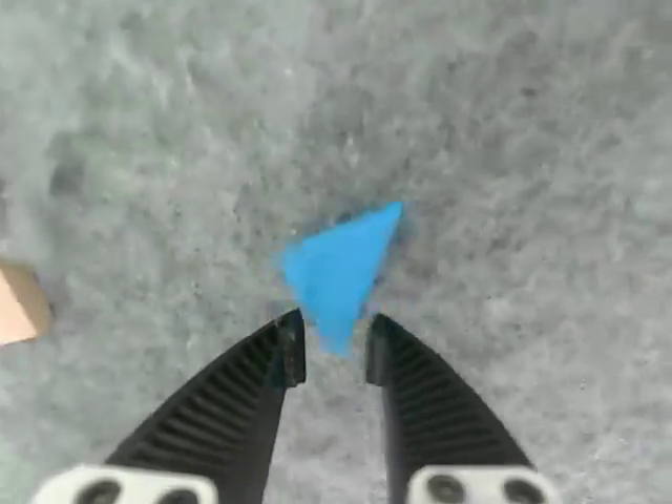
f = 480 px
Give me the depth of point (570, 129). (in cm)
11.7
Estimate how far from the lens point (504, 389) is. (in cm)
14.6
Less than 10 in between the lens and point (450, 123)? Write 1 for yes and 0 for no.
1
